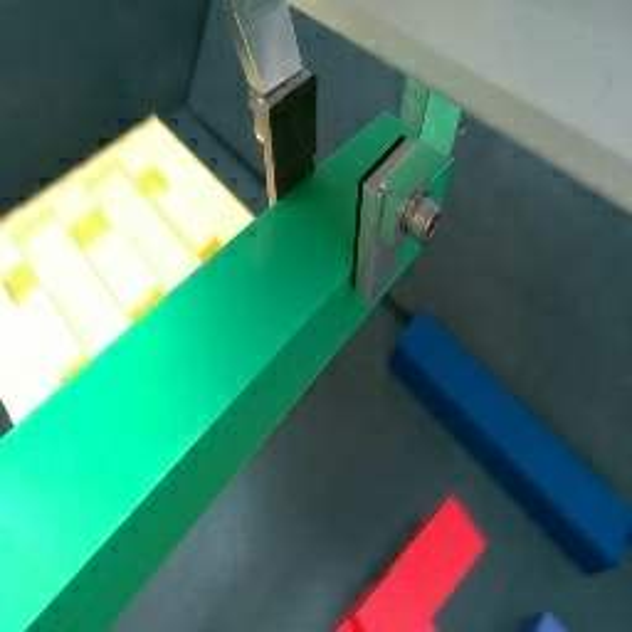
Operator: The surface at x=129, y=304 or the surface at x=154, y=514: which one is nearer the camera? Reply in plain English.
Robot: The surface at x=154, y=514 is the nearer one.
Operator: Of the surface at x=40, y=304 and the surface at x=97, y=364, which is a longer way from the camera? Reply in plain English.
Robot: The surface at x=40, y=304 is the farther one.
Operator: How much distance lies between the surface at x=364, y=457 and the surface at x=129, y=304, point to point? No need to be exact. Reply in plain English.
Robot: Straight line: 224 mm.
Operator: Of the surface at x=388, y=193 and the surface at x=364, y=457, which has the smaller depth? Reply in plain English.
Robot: The surface at x=388, y=193 is closer.
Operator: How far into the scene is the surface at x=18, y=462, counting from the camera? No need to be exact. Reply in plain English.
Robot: Maybe 98 mm.
